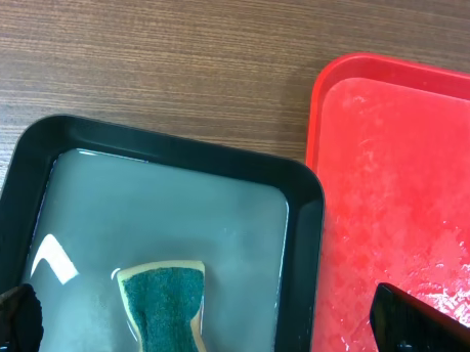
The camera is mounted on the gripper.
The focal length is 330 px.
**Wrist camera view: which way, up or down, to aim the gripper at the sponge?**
down

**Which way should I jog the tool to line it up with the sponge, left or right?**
left

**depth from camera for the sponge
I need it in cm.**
19.1 centimeters

